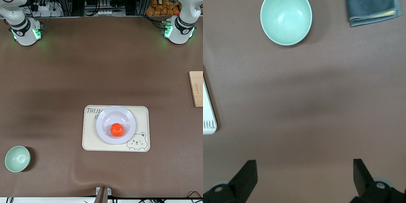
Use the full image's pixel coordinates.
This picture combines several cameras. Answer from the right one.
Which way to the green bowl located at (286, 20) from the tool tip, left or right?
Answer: Left.
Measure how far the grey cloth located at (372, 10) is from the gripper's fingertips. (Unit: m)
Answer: About 0.413m.
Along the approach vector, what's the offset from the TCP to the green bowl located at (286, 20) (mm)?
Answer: About 321mm.
